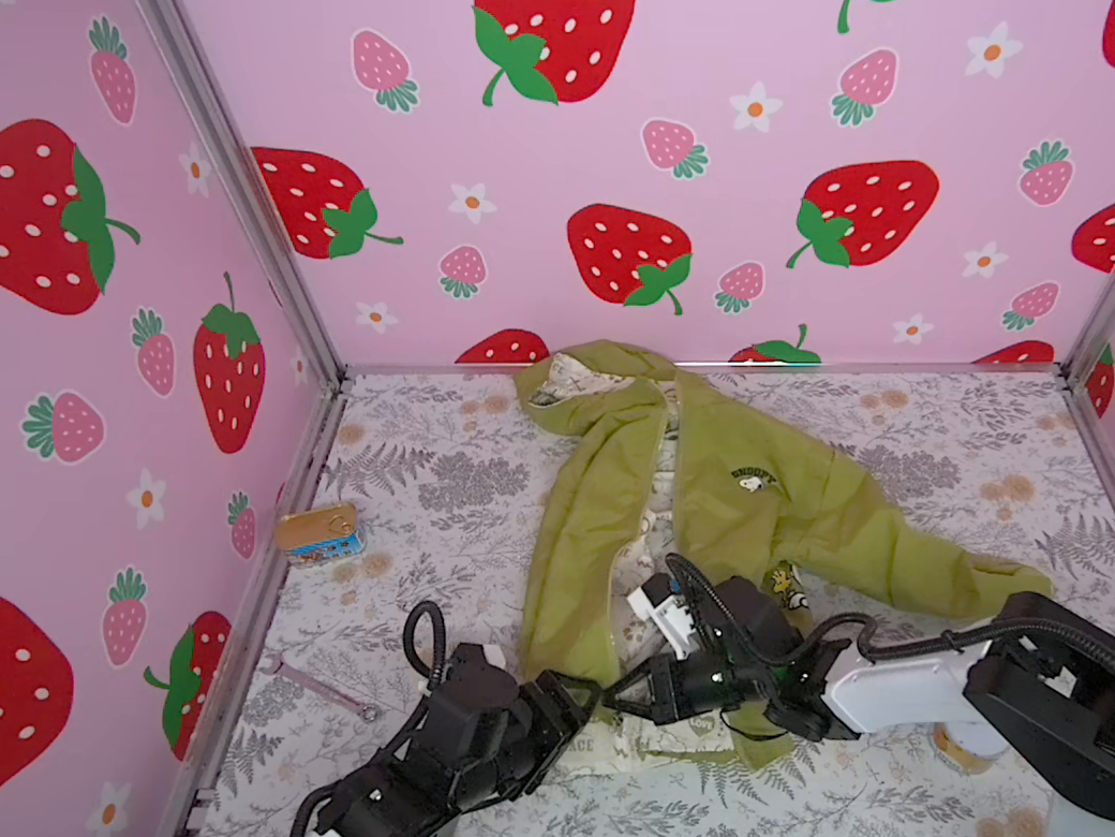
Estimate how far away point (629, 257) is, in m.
1.122
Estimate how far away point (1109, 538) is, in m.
1.049
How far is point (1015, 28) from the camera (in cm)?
89.3
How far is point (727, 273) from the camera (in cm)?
115.3
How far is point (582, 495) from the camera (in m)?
1.024
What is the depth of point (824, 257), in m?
1.129
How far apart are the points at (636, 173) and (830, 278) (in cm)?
33.0
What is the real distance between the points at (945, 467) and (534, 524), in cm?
58.6
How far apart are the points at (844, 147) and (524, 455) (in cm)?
60.0
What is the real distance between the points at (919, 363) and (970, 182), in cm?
32.4
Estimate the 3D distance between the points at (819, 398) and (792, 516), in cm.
25.3
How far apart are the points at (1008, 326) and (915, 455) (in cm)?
27.9
